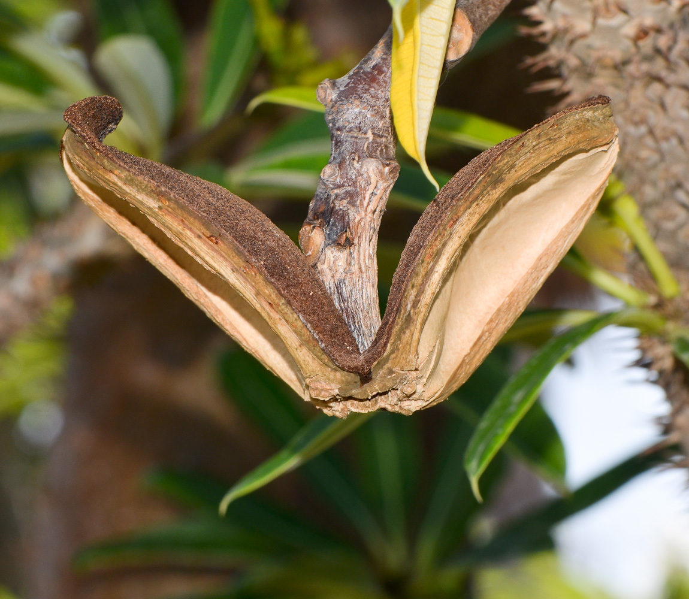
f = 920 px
- Could you tell me whether the gray bark stem near 354,189 would fit into a gap 4.5 centimeters wide?
A. Yes
B. No
- A
